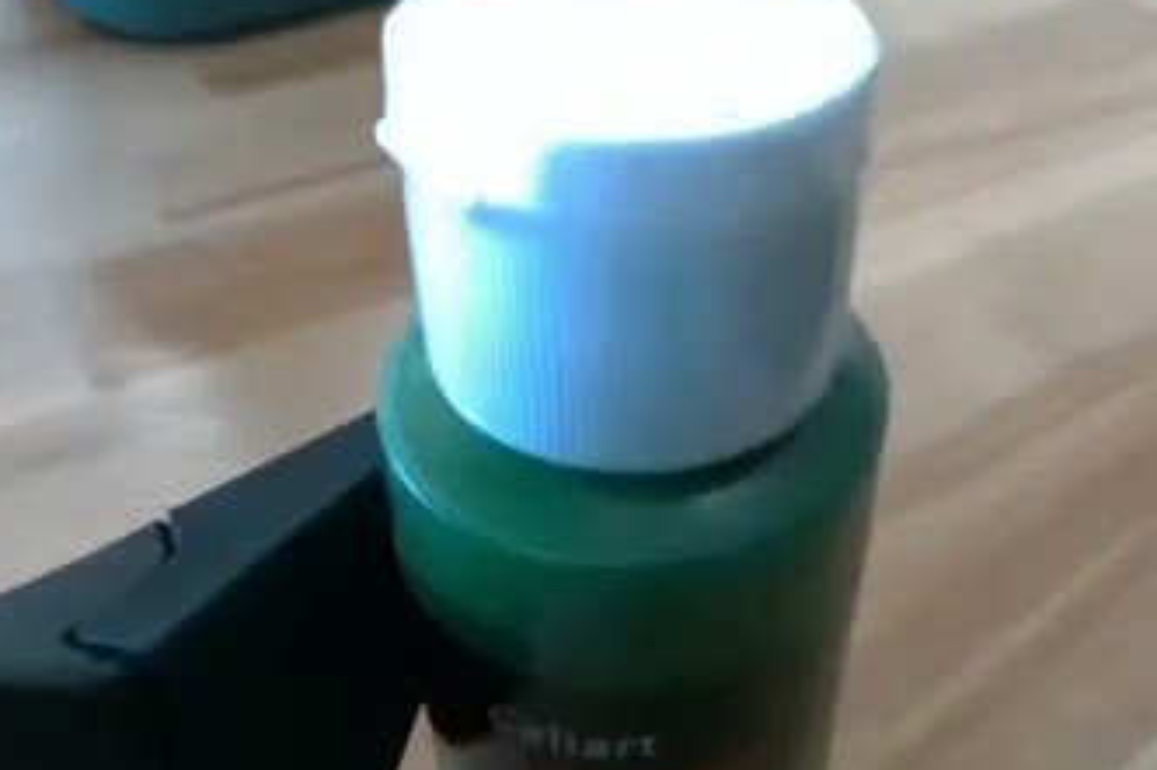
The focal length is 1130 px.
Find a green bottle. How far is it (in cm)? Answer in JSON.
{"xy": [636, 486], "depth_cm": 6.7}
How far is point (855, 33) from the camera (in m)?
0.064
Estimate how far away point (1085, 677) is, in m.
0.150
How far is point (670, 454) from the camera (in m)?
0.065
